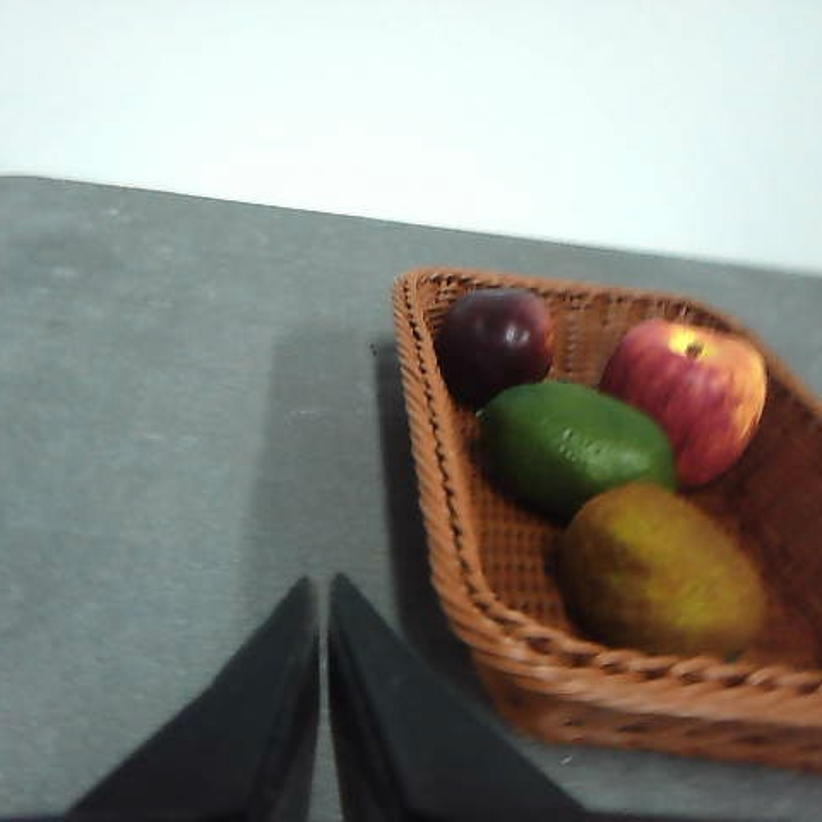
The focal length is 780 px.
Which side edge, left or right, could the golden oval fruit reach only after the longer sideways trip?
Left.
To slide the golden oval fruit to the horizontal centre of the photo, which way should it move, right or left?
Left.
